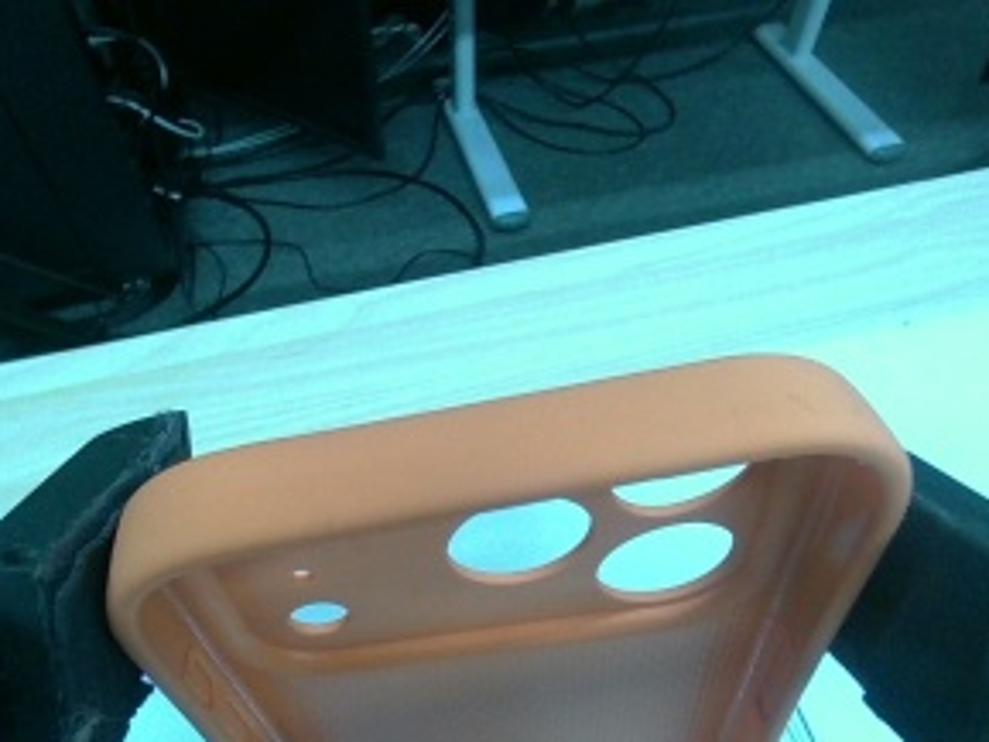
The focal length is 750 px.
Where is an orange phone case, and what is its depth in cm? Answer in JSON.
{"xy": [408, 678], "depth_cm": 9.2}
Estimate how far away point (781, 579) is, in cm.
8.3
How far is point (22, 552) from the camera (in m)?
0.07
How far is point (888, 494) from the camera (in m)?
0.07
